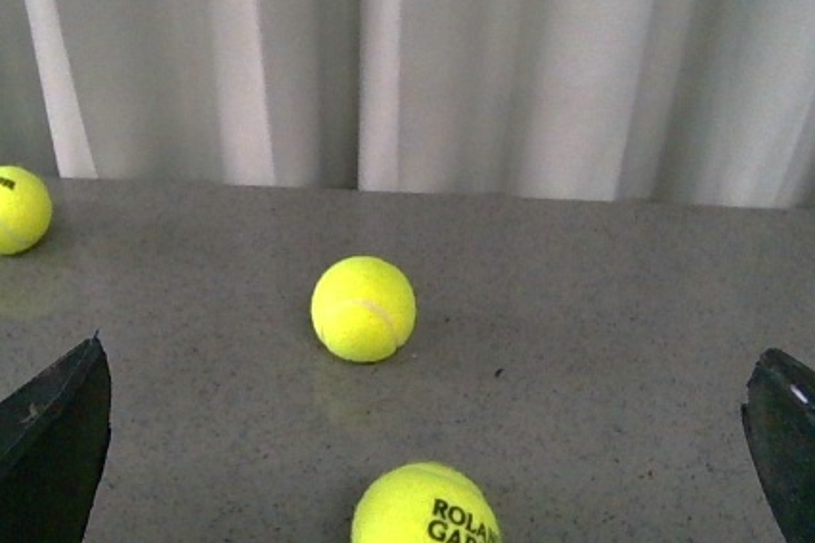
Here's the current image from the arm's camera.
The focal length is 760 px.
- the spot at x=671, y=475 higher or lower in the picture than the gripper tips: Lower.
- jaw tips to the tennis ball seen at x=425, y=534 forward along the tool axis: 131 mm.
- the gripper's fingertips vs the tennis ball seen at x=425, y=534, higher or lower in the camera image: Higher.
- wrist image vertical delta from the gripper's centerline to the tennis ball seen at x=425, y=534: Down by 217 mm.
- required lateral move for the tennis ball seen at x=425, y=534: Right.
